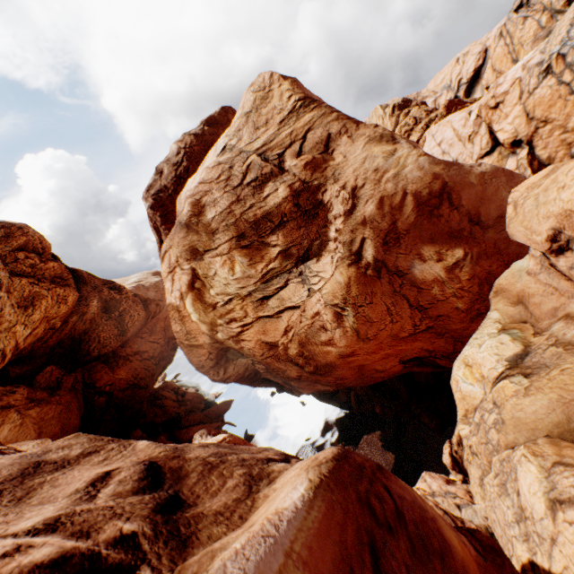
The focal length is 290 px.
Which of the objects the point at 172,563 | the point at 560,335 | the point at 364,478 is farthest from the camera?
the point at 560,335

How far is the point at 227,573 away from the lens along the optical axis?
8.10ft

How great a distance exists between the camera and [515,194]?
9.72m

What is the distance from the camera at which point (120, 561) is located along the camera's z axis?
2502 millimetres

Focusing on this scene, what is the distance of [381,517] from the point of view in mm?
3693

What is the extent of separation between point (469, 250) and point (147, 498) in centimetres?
1867

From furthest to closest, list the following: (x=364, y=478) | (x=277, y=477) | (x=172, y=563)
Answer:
(x=277, y=477) → (x=364, y=478) → (x=172, y=563)

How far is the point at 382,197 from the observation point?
57.9 feet

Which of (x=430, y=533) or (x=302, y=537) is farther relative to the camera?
(x=430, y=533)

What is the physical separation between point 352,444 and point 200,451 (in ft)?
99.9

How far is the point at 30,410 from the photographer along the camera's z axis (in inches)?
1021

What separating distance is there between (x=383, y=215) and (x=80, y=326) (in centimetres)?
3152

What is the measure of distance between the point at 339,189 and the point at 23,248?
2714cm

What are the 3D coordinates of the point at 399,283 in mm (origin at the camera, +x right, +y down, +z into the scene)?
(6912, -193, 17625)

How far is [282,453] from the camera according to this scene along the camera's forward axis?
675cm

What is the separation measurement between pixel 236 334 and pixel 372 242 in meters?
11.3

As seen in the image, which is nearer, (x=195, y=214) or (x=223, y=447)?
(x=223, y=447)

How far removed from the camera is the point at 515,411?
9375mm

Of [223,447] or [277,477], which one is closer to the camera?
[277,477]

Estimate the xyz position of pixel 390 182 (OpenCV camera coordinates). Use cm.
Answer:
(633, -639, 1755)

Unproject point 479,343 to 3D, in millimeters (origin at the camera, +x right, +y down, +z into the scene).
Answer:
(8201, 2390, 12234)

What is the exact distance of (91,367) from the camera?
33.2 m

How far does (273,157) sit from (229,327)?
43.8 ft
